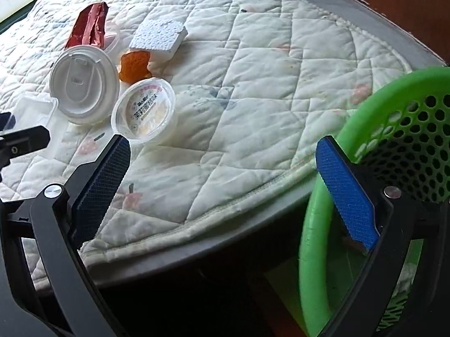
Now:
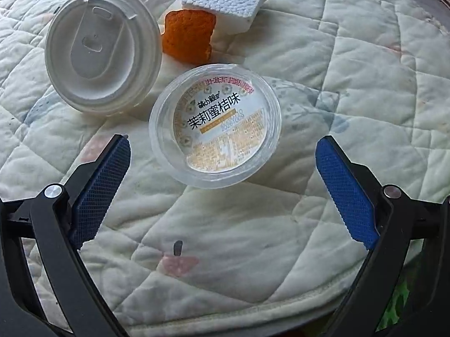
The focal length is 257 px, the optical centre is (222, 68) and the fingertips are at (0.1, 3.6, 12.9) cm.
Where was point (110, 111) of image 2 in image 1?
[92, 121]
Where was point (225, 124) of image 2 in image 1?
[151, 112]
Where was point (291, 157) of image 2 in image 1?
[196, 128]
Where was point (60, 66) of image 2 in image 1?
[60, 97]
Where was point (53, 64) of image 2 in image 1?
[55, 96]
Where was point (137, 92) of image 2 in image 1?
[107, 106]
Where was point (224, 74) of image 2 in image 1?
[148, 84]
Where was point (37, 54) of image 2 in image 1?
[42, 97]
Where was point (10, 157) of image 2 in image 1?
[31, 164]
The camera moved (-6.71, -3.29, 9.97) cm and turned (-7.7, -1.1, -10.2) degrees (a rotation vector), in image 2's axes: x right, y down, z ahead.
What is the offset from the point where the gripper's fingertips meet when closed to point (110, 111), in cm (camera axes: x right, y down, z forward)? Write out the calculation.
Match in image 1: (92, 121)
Lens distortion: large, but it has little effect on this depth
Without the rotation = (92, 121) rotated by (7.7, 1.1, 10.2) degrees = (96, 63)
Parallax in y = 63 − 111 = -48 px
Pixels from centre = 63 − 68 = -5 px
Depth = (focal length × move down − pixels from centre × move ahead) / parallax = (257 × (-3.29) − (-5) × 9.97) / (-48) = (-845.53 − (-49.85)) / (-48) = -795.68 / (-48) = 16.6 cm
Right of the camera ≈ -7.9 cm
Down from the camera ≈ 3.0 cm
From the fingertips = (right, down, depth) − fingertips = (-7.9, 3.0, 16.6) − (0.1, 3.6, 12.9) = (-8.0, -0.6, 3.7) cm
Would the fingertips close on that exact spot? no
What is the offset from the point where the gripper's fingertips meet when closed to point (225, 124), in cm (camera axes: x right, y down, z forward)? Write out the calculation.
Match in image 1: (151, 112)
Lens distortion: small
Without the rotation = (151, 112) rotated by (7.7, 1.1, 10.2) degrees = (153, 65)
Parallax in x = 153 − 225 = -72 px
Pixels from centre = 153 − 222 = -69 px
Depth = (focal length × move right − pixels from centre × move ahead) / parallax = (257 × (-6.71) − (-69) × 9.97) / (-72) = (-1724.47 − (-687.93)) / (-72) = -1036.54 / (-72) = 14.4 cm
Right of the camera = (x − centre x) × depth / focal length = (225 − 222) × 14.4 / 257 = 0.2 cm
Down from the camera = (y − centre y) × depth / focal length = (124 − 68) × 14.4 / 257 = 3.1 cm
From the fingertips = (right, down, depth) − fingertips = (0.2, 3.1, 14.4) − (0.1, 3.6, 12.9) = (0.1, -0.5, 1.5) cm
Would the fingertips close on that exact spot? maybe
